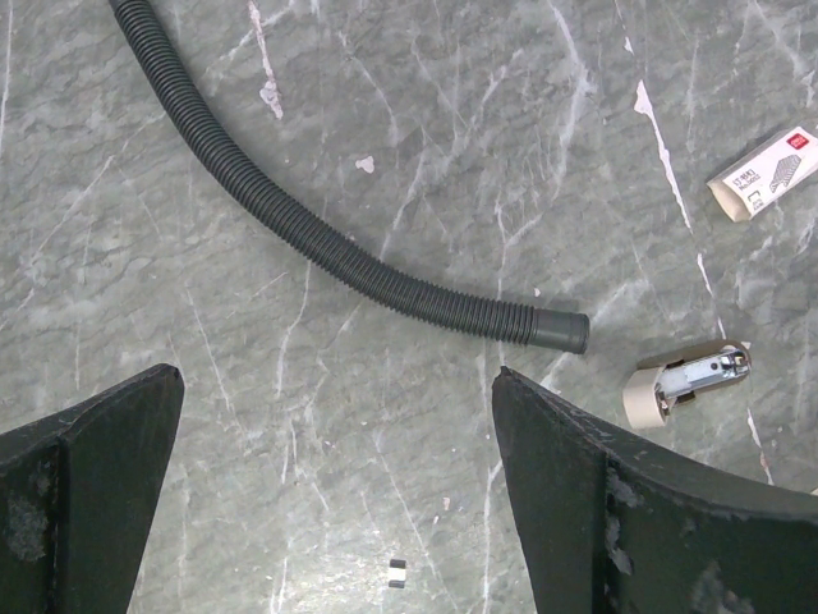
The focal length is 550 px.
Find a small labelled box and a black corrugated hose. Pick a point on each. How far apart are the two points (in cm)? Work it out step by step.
Small labelled box: at (789, 159), depth ≈ 31.5 cm
Black corrugated hose: at (510, 322), depth ≈ 32.6 cm
Gap in the image plane ≈ 18.5 cm
Depth gap = 32.6 − 31.5 = 1.1 cm
Distance = √(gap in the image plane² + depth gap²) = √(18.5² + 1.1²) = 18.5 cm
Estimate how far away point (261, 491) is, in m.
0.36
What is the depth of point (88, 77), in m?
0.38
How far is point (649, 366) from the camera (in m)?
0.33
